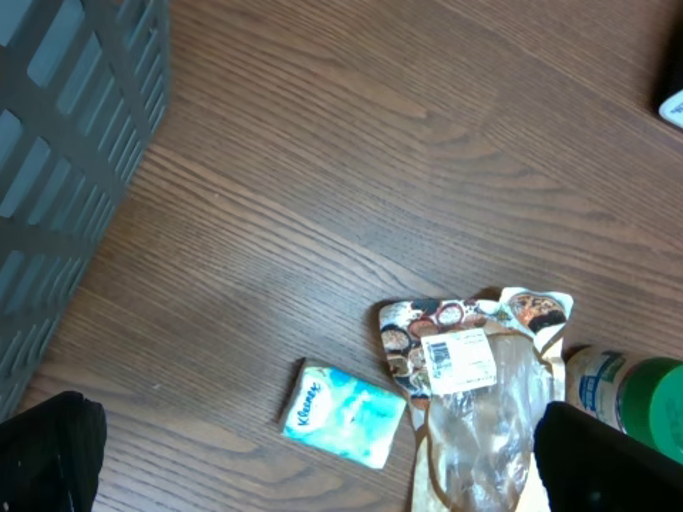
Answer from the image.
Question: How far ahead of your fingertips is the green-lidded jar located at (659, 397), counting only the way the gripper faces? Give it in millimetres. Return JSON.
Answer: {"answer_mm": 150}

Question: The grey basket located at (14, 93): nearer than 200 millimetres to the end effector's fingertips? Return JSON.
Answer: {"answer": true}

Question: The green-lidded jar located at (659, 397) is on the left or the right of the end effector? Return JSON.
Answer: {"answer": "right"}

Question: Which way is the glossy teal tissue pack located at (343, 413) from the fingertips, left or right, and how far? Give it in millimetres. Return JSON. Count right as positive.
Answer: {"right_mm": 20}

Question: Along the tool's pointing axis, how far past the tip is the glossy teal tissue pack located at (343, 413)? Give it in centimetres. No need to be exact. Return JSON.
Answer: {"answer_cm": 16}

